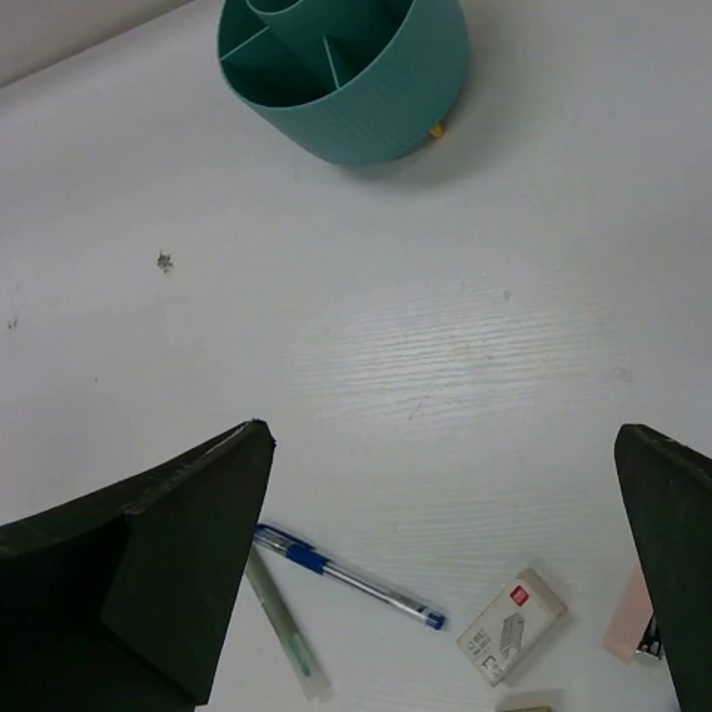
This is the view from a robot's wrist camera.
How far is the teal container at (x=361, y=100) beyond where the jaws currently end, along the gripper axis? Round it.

~25 cm

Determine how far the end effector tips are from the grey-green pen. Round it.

~29 cm

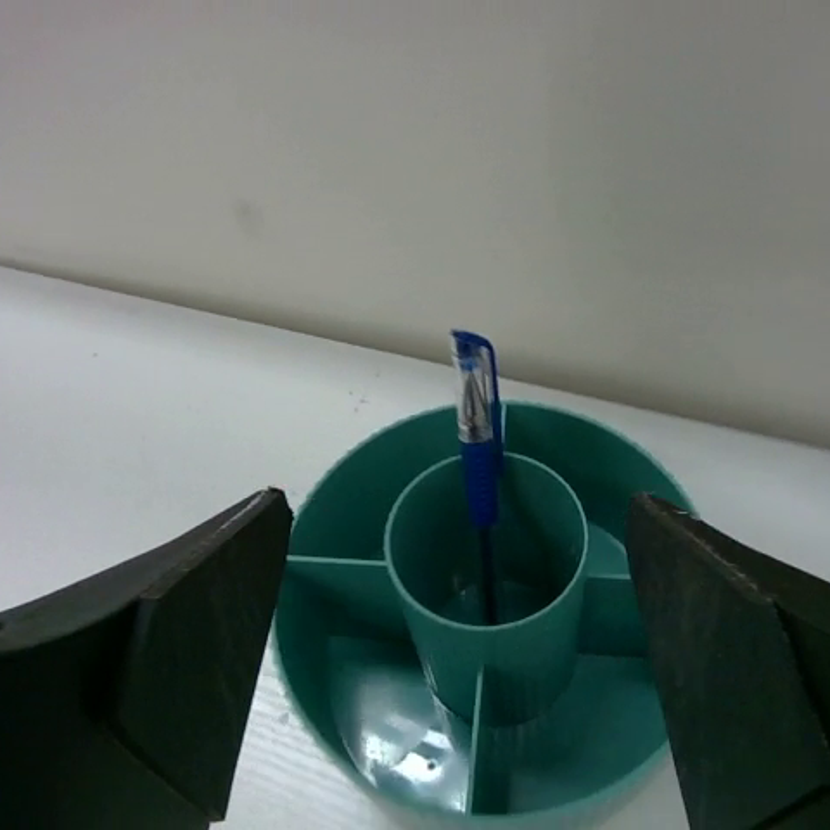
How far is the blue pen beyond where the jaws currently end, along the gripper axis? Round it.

~7 cm

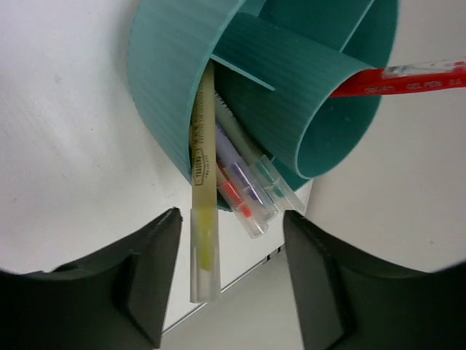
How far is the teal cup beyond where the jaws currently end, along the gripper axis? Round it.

~5 cm

